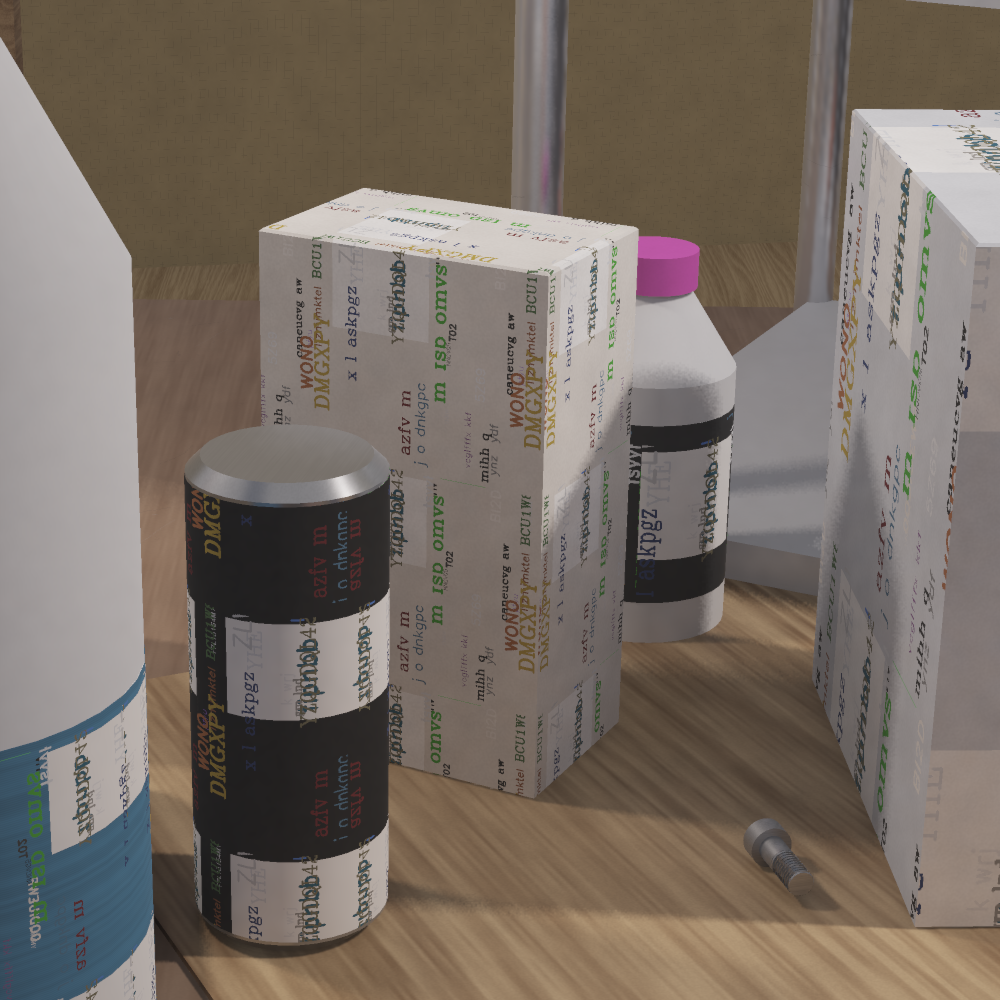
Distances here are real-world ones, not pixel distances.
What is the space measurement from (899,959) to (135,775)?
276 millimetres

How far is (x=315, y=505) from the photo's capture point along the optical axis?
0.620 m

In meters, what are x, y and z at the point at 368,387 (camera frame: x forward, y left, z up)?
(0.733, 0.039, 0.033)

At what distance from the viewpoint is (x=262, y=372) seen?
74.9 cm

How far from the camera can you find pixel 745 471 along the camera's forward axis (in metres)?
0.986

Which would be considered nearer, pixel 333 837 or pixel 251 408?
pixel 333 837

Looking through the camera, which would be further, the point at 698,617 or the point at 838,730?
the point at 698,617

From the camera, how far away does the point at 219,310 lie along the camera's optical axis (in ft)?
4.072

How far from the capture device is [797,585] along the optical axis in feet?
2.981

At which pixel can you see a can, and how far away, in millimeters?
[289,683], 636 millimeters

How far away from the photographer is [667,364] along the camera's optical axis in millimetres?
833

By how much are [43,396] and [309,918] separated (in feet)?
0.895

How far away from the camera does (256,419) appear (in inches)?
42.73

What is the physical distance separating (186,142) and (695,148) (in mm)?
846

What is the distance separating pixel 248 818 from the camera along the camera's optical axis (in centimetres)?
65.1

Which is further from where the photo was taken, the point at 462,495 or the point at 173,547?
the point at 173,547

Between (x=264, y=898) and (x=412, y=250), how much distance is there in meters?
0.189

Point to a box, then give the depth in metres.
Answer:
[475,456], 0.723 metres

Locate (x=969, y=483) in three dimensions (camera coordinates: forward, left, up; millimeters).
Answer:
(639, -121, 4)
